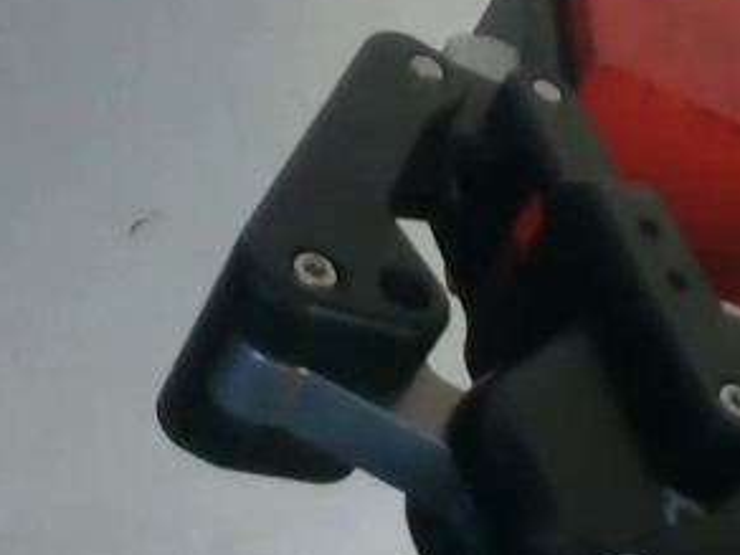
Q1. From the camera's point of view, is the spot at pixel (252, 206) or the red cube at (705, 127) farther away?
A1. spot at pixel (252, 206)

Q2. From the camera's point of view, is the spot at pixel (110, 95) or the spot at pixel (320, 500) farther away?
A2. spot at pixel (320, 500)

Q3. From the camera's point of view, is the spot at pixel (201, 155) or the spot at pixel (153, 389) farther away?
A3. spot at pixel (153, 389)

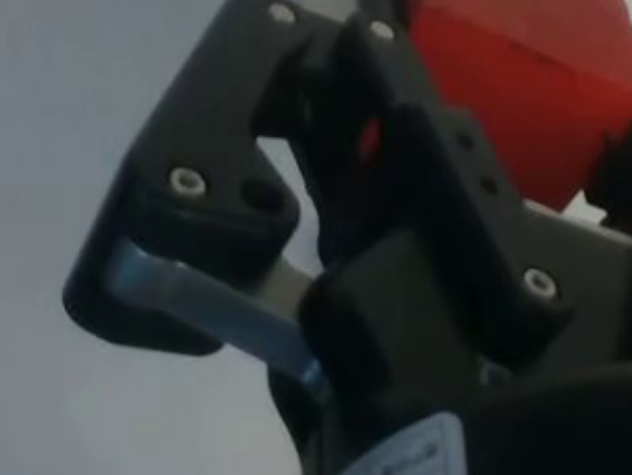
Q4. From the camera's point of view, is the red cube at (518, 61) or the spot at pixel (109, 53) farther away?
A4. spot at pixel (109, 53)

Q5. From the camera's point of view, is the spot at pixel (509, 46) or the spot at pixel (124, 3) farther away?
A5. spot at pixel (124, 3)

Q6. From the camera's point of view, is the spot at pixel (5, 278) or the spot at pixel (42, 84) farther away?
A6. spot at pixel (5, 278)

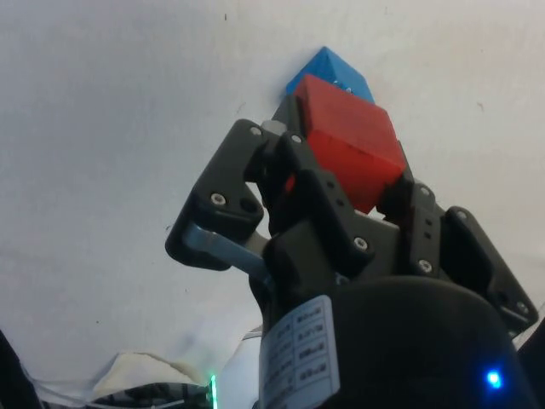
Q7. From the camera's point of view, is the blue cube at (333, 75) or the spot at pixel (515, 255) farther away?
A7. spot at pixel (515, 255)

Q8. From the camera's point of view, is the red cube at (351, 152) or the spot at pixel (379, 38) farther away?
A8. spot at pixel (379, 38)

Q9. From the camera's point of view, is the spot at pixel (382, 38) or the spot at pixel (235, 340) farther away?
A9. spot at pixel (235, 340)

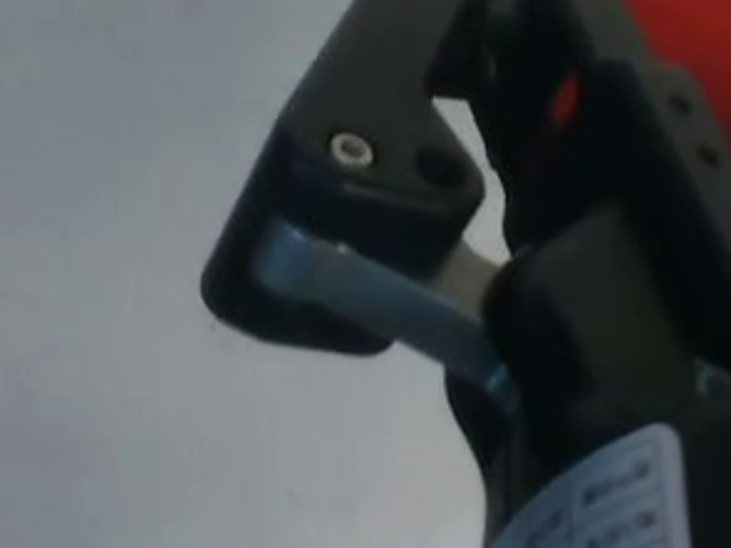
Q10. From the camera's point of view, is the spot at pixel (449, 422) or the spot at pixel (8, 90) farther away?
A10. spot at pixel (449, 422)

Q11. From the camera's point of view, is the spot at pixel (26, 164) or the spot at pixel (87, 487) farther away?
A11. spot at pixel (87, 487)

